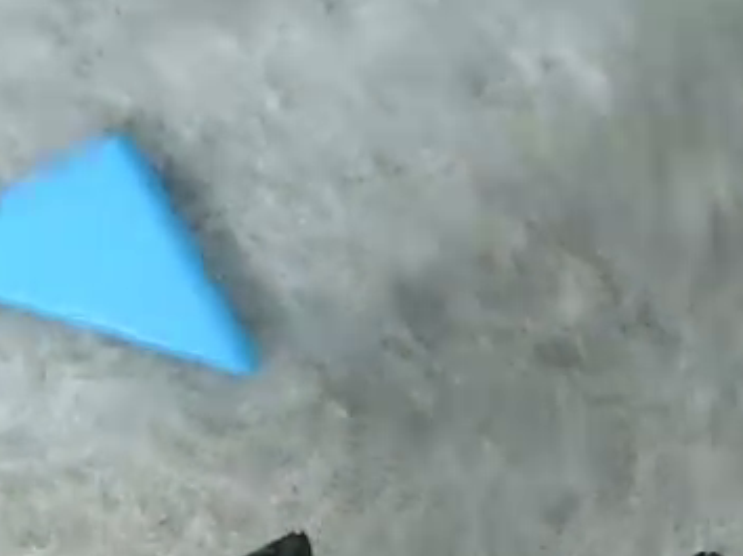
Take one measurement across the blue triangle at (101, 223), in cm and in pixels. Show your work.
Real size ≈ 2.5 cm
Opposite edges: (72, 323), (127, 138)
Apparent size = √((127 - 72)² + (323 - 138)²) = 193 px
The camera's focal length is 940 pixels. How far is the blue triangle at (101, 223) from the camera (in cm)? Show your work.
Distance from the camera = focal length × real size / apparent size = 940 × 2.5 / 193 = 12.2 cm
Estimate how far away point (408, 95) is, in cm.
12.8
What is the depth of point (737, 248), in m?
0.135
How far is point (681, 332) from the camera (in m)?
0.137
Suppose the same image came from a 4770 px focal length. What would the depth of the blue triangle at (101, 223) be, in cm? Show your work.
Distance from the camera = focal length × real size / apparent size = 4770 × 2.5 / 193 = 61.8 cm
